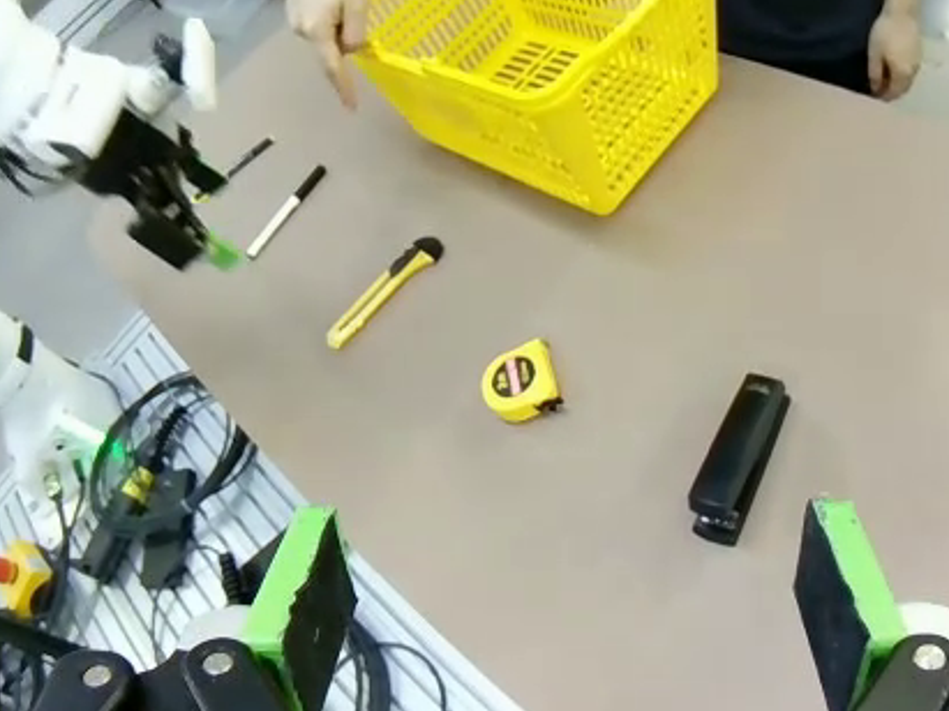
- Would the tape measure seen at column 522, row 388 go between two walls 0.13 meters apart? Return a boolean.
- true
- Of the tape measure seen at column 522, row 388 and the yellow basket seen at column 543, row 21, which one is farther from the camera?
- the yellow basket
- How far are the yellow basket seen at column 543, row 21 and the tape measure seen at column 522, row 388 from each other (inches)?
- 18.4 inches
